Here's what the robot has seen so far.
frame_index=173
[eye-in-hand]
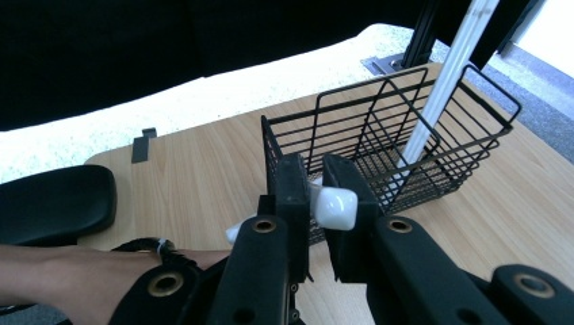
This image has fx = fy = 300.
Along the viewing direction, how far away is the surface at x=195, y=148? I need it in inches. 15.9
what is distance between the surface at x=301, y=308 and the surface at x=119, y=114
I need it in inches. 53.9
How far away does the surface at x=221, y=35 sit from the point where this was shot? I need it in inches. 44.0
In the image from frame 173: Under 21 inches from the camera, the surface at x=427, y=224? yes
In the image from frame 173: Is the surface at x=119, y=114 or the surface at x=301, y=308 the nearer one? surface at x=301, y=308
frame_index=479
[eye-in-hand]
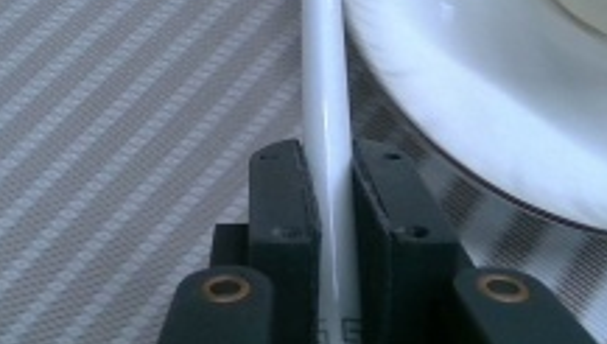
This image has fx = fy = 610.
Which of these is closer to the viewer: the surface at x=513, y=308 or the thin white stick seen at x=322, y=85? surface at x=513, y=308
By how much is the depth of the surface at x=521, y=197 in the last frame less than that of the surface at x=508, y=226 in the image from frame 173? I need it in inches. 5.7
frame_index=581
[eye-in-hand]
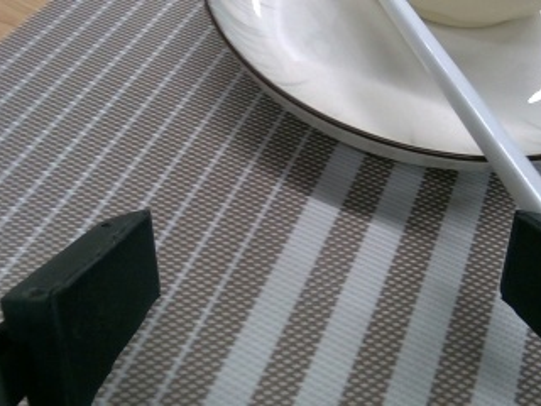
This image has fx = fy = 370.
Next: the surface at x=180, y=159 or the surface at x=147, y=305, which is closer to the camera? surface at x=147, y=305
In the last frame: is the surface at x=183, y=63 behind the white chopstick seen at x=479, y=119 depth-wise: yes
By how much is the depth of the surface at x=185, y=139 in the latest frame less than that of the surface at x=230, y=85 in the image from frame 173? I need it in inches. 50.4
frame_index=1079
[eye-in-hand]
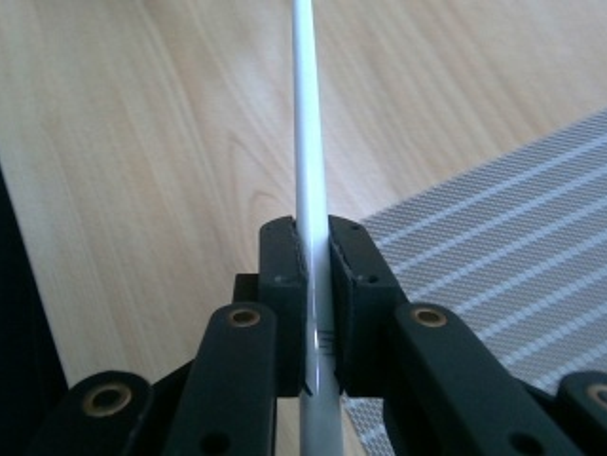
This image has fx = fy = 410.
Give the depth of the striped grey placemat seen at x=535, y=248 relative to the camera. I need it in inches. 7.3
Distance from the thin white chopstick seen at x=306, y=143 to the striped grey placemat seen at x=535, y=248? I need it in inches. 4.7
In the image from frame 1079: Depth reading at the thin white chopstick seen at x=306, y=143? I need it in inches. 5.1
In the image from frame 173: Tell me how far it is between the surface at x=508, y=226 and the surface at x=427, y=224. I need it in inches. 3.6
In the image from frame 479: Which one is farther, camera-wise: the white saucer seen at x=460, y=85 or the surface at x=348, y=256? white saucer seen at x=460, y=85
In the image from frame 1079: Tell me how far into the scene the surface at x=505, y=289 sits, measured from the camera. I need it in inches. 7.0
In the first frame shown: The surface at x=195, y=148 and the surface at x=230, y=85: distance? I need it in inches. 42.7
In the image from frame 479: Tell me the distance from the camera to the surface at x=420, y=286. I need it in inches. 3.0
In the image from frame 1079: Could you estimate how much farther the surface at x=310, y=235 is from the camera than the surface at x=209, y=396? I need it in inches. 2.0
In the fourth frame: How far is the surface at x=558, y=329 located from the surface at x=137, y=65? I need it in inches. 8.7
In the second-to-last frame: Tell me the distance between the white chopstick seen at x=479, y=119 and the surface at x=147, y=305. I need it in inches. 3.7
